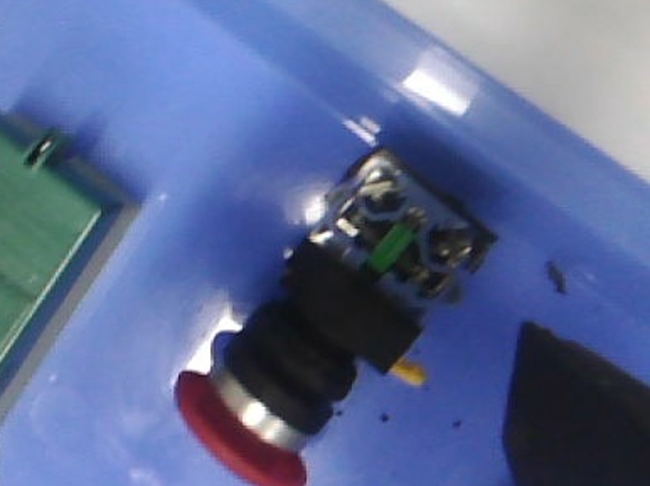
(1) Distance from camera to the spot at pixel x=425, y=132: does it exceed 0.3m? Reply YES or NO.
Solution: NO.
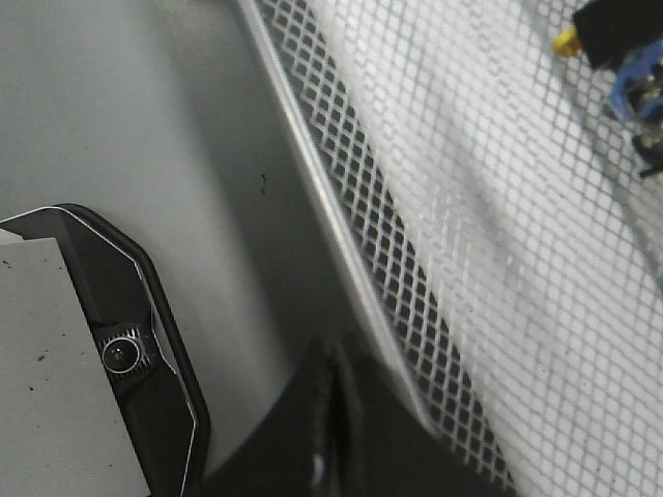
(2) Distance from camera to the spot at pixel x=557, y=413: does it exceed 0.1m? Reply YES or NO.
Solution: YES.
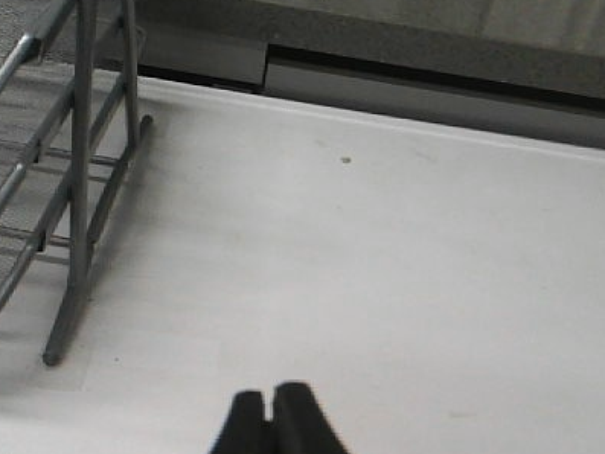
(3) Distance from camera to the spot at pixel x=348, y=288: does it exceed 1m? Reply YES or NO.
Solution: NO.
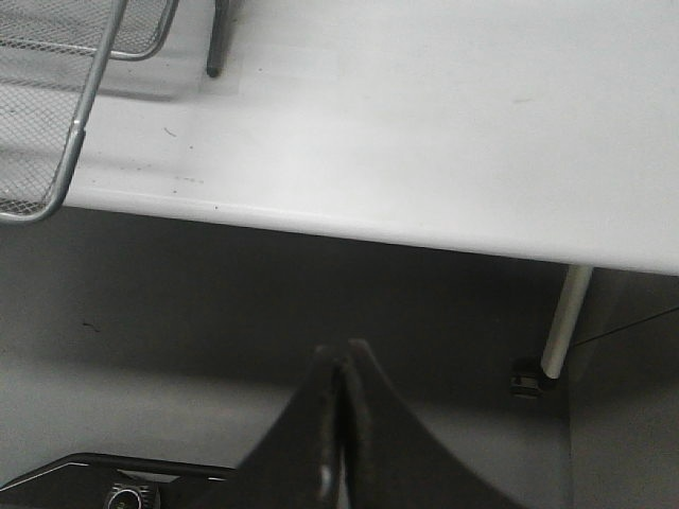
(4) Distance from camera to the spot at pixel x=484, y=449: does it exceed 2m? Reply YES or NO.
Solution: NO.
